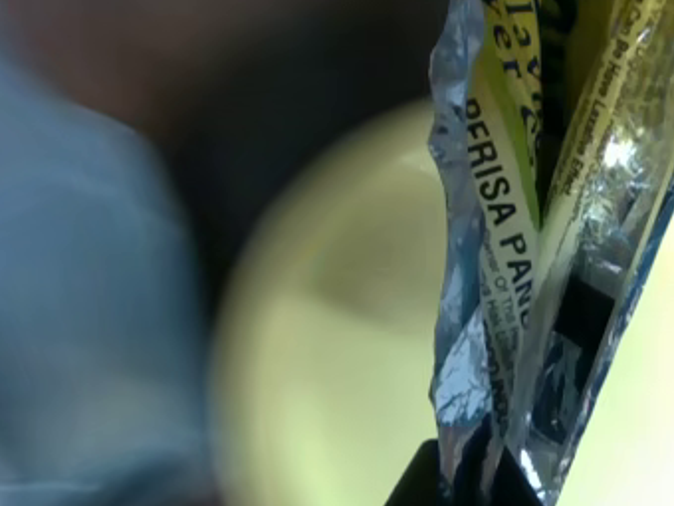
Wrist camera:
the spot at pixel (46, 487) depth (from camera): 23.4 cm
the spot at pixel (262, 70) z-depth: 25.9 cm
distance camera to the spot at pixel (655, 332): 20.7 cm
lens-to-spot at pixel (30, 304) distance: 25.2 cm
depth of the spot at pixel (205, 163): 25.3 cm
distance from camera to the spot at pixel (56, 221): 25.7 cm
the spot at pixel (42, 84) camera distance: 27.6 cm
